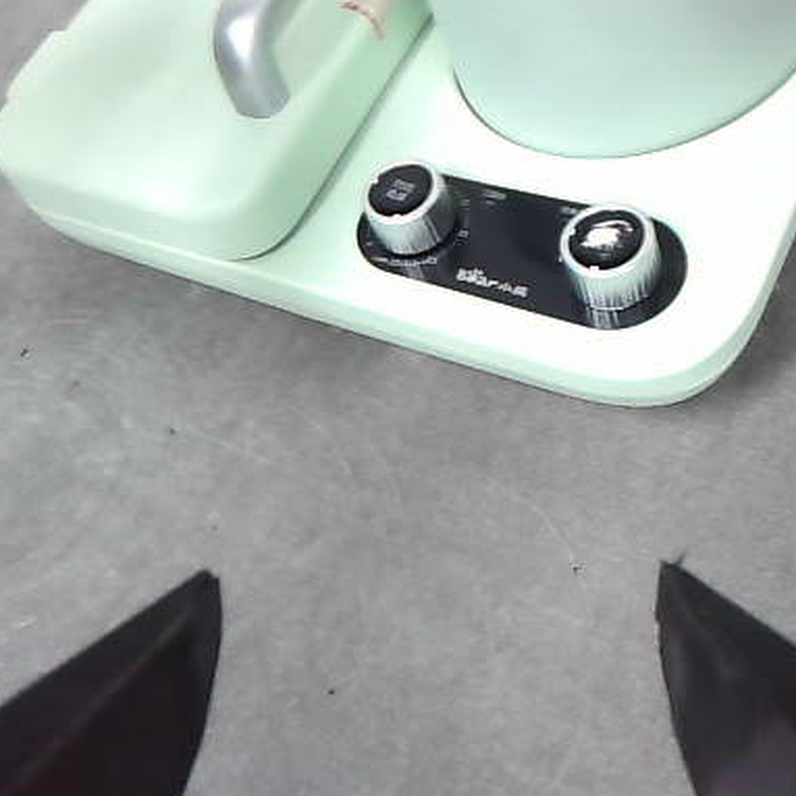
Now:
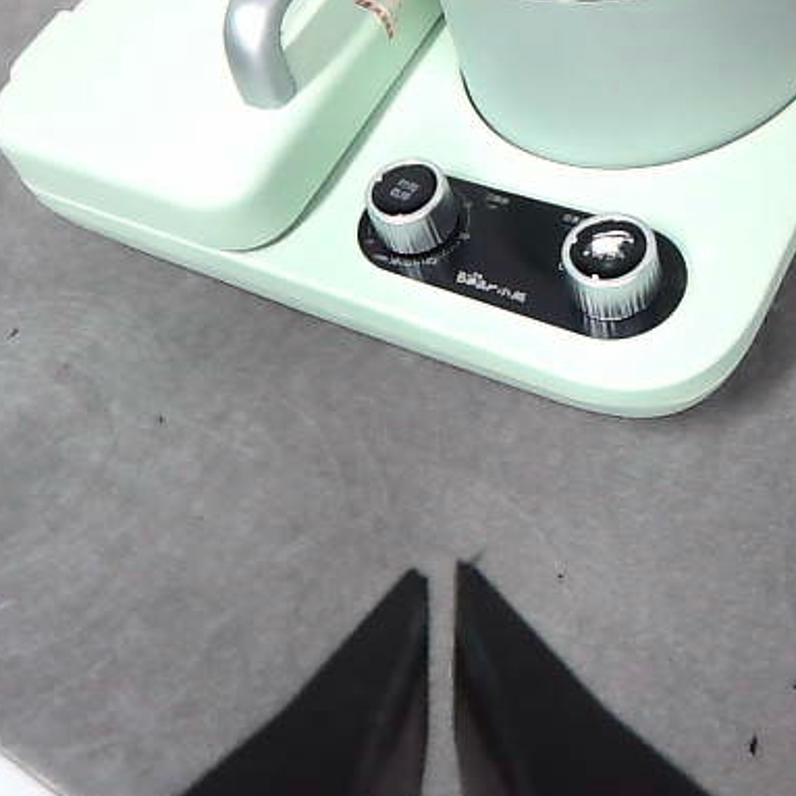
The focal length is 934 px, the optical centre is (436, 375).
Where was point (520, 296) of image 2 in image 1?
[521, 290]
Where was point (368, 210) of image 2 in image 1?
[366, 213]
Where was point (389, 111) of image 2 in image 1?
[383, 112]
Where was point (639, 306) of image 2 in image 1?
[640, 295]
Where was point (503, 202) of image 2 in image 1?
[501, 198]
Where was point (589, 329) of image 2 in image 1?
[592, 320]
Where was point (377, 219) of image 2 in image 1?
[375, 221]
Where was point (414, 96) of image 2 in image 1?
[407, 96]
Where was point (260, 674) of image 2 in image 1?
[281, 680]
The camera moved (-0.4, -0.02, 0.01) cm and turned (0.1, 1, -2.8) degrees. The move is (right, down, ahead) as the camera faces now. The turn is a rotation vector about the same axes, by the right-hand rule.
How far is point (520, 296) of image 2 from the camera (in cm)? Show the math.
In image 1: (521, 290)
Lens distortion: small
Corrected for the turn = (521, 290) rotated by (-0.1, -1, 2.8) degrees = (509, 296)
Shift in x = 509 - 520 = -11 px
Pixels from centre = 509 - 436 = 73 px
Depth = (focal length × move right - pixels from centre × move ahead) / shift = (934 × (-0.4) - 73 × 0.01) / (-11) = (-373.6 - 0.73) / (-11) = -374.33 / (-11) = 34.0 cm
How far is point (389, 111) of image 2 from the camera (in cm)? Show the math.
In image 1: (383, 112)
Lens distortion: small
Corrected for the turn = (383, 112) rotated by (-0.1, -1, 2.8) degrees = (380, 111)
Shift in x = 380 - 389 = -9 px, too small to triangulate
Depth ≈ 41.2 cm
